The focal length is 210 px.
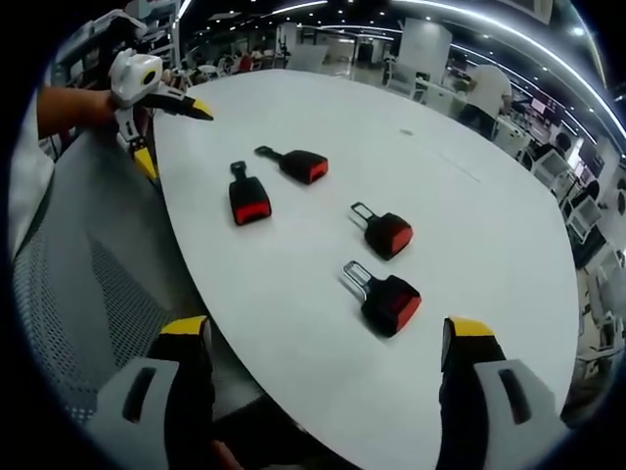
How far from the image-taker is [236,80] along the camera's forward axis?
3.212ft

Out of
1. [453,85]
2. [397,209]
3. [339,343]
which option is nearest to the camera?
[339,343]

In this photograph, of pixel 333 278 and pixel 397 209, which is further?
pixel 397 209

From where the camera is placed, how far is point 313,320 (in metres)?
0.197

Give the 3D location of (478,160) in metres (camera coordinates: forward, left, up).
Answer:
(0.580, -0.609, 0.284)

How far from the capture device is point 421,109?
2.767 feet

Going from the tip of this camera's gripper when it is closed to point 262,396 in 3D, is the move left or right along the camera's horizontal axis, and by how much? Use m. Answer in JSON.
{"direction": "left", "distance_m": 0.056}

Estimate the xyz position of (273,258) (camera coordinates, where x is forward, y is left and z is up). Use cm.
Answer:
(24.2, 5.4, -2.7)

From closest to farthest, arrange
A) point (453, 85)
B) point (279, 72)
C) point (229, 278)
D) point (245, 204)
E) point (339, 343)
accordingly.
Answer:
point (339, 343) < point (229, 278) < point (245, 204) < point (279, 72) < point (453, 85)

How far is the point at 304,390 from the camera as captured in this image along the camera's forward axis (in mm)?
151

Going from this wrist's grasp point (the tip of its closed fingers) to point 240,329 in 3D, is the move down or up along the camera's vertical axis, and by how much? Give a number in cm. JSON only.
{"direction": "down", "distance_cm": 3.3}

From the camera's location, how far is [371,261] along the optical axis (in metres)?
0.249

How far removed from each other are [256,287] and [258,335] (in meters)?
0.054

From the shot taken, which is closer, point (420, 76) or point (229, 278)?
point (229, 278)

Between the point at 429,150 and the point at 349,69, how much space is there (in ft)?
12.273

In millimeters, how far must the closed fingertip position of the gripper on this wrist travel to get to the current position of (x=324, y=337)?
73

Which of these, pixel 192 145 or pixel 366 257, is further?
pixel 192 145

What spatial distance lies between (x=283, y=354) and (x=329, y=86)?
1.101 m

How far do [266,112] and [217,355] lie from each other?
629 millimetres

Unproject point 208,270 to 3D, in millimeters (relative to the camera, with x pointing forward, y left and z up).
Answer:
(220, 131, -43)

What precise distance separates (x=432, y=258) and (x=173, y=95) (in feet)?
1.520

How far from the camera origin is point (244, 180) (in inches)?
11.18

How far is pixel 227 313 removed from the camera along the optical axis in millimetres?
191

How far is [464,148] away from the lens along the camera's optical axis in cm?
60.7

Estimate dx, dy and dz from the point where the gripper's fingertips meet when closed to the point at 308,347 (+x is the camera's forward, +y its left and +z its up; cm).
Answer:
(5.4, 1.4, -4.6)

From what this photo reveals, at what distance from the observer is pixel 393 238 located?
243 mm

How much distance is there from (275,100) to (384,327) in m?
0.765
